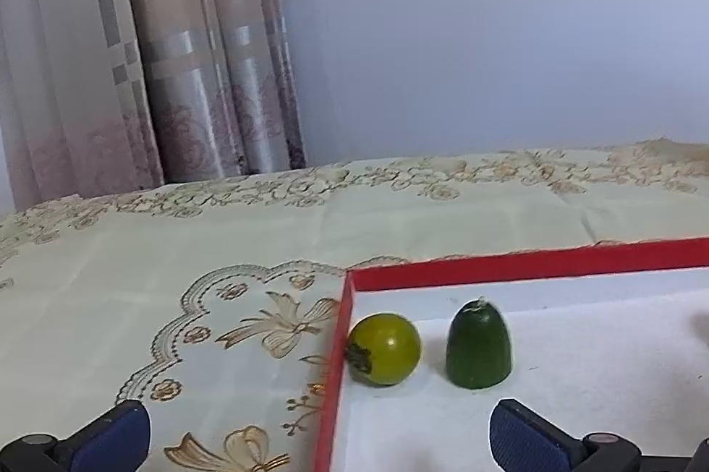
Query: Is the round yellow-green fruit at pixel (383, 348) narrow enough for fingers limited to a 1 centimeter opening?
Result: no
Query: To move the dark green cone-shaped fruit at pixel (476, 344) onto the spot where the round yellow-green fruit at pixel (383, 348) is, which way and how far in camera left/right, up/down and forward/back?
Result: 4.1 centimeters to the left / 0.2 centimeters down / 0.9 centimeters forward
